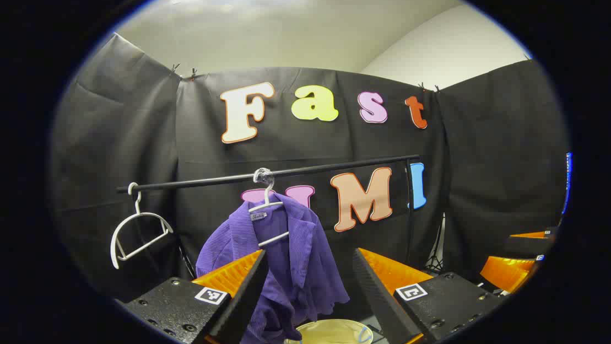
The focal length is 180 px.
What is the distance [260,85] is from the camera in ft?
2.372

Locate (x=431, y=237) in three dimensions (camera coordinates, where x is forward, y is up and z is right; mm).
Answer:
(728, -412, 696)

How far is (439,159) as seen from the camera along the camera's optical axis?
735 millimetres

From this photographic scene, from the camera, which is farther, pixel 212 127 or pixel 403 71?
pixel 403 71

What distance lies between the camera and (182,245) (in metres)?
0.557

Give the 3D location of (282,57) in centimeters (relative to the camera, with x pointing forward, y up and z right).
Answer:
(143.7, 132.6, -23.6)

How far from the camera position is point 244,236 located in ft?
0.881

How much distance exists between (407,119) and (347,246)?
2.625 ft

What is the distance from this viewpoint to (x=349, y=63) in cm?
160.7

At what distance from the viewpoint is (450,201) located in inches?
26.57

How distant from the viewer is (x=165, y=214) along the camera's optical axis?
0.512m

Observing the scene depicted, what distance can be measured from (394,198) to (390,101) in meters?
0.591

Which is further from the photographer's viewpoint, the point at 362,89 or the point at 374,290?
the point at 362,89

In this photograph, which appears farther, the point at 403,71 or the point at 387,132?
the point at 403,71

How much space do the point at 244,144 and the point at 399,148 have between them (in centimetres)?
73.5

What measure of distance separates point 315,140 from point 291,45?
1339mm

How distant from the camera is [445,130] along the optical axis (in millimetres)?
730

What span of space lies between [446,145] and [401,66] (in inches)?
37.77

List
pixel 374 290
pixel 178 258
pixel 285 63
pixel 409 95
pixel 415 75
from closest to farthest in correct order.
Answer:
pixel 374 290, pixel 178 258, pixel 409 95, pixel 415 75, pixel 285 63

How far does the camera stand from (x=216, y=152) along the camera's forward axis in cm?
68.5

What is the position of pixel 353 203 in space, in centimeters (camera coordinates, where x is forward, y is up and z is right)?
(71.5, -15.0, 20.5)

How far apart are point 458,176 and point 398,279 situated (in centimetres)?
90.8

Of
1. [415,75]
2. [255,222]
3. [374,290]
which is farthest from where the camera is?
[415,75]
